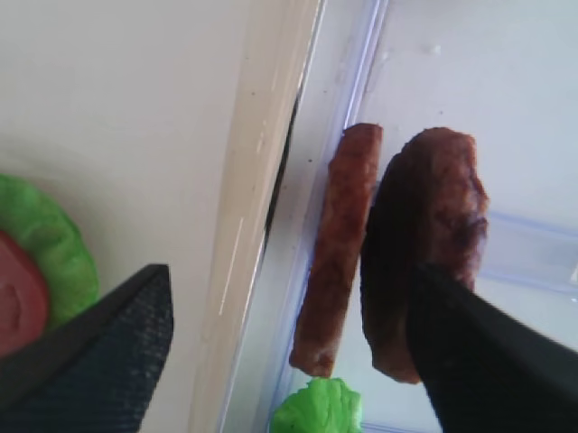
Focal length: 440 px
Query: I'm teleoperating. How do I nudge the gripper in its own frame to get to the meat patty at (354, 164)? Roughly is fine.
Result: 2 centimeters right / 3 centimeters up / 2 centimeters forward
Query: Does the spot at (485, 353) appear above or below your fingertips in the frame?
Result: below
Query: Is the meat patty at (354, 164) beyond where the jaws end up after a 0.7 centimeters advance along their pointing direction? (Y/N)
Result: Y
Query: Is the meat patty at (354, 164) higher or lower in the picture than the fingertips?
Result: higher
